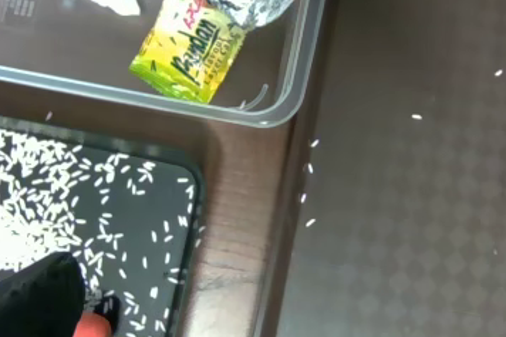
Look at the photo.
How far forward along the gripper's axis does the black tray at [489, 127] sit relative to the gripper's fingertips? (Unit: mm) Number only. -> 211
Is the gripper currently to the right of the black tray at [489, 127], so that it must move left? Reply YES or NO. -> NO
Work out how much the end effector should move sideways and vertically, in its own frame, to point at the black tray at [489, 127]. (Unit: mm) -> 130 to the right; 78 down
